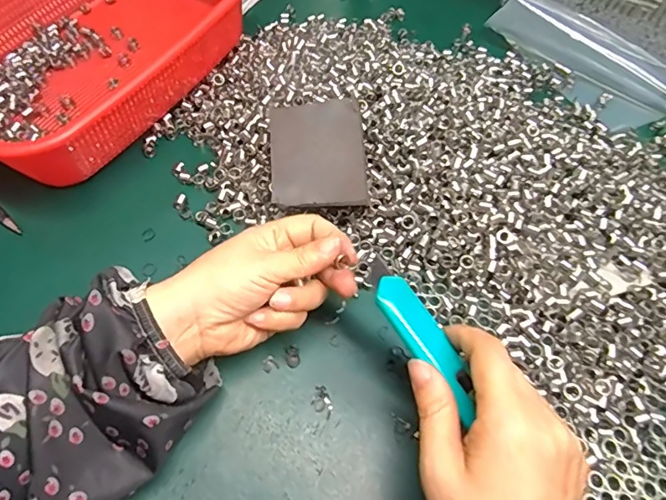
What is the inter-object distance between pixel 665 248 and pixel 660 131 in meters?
0.162

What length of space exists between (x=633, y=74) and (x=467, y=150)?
24.6 cm

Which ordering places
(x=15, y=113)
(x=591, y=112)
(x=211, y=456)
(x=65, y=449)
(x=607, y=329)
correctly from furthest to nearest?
(x=591, y=112) > (x=15, y=113) > (x=607, y=329) > (x=211, y=456) > (x=65, y=449)

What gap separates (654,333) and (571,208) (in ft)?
0.338

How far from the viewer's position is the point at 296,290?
0.302 m

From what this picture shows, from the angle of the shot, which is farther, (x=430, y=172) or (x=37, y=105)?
(x=37, y=105)

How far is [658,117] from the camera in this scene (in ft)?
1.536

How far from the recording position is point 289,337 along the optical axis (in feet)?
1.103

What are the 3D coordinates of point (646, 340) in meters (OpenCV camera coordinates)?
(0.216, 0.061, 0.344)

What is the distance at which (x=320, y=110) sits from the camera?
35.8 centimetres

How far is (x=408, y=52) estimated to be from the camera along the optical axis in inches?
19.14

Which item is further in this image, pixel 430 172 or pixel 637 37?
pixel 637 37

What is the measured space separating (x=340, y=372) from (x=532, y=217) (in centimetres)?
18.4

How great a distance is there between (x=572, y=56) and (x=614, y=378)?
342mm

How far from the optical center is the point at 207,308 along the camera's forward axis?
28.0 centimetres

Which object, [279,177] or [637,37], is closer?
[279,177]

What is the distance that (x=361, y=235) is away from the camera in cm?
37.4

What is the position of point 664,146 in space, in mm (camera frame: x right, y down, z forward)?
(306, -97, 446)

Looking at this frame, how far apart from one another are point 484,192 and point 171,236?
0.801 ft

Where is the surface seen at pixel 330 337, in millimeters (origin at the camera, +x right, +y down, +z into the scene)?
(-2, 59, 341)

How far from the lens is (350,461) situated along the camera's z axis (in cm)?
30.5

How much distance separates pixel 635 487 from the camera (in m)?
0.300

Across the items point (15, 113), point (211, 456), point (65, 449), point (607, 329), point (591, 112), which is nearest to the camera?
point (65, 449)
